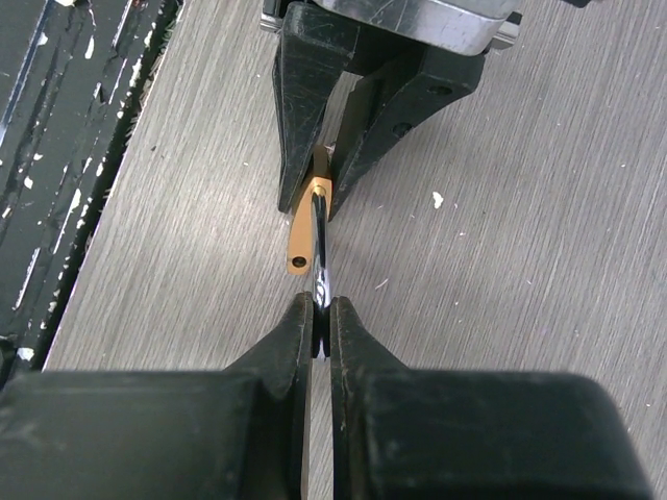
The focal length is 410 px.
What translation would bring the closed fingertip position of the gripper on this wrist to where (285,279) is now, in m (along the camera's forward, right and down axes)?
(0.105, -0.024, -0.002)

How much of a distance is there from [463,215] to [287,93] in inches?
6.17

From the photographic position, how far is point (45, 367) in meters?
0.243

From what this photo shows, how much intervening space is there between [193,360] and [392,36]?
0.207m

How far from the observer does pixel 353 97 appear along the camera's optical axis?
203mm

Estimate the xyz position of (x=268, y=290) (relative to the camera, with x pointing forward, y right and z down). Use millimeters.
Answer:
(254, -37, 22)

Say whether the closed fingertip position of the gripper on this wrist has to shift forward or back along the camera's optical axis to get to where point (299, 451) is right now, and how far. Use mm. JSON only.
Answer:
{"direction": "back", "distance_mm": 66}

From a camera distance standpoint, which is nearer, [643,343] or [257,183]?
[257,183]

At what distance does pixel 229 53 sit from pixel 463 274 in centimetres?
20.2

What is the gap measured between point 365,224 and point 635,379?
0.698 ft

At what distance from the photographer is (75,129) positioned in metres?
0.243

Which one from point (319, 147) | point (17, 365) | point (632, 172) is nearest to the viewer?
point (319, 147)

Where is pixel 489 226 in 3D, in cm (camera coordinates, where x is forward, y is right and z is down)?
(26.5, 10.5, -1.8)

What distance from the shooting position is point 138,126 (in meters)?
0.246

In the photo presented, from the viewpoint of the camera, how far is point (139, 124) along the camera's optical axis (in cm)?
24.6

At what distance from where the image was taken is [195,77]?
24.9 centimetres

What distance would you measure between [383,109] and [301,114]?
0.032 metres

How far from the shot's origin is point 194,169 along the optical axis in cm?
25.0

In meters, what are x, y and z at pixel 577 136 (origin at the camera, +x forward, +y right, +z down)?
(0.270, 0.166, -0.078)

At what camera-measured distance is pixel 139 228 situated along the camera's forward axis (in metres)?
0.247

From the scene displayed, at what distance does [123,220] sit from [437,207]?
0.194m

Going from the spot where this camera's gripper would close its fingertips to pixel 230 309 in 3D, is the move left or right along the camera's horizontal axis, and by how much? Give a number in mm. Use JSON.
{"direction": "left", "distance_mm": 58}

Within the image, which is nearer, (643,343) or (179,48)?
(179,48)

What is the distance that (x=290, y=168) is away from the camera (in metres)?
0.192

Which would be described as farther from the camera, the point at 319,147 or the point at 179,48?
the point at 179,48

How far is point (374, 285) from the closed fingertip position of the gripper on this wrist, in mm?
114

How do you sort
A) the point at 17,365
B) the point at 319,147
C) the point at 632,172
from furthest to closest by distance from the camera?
the point at 632,172
the point at 17,365
the point at 319,147
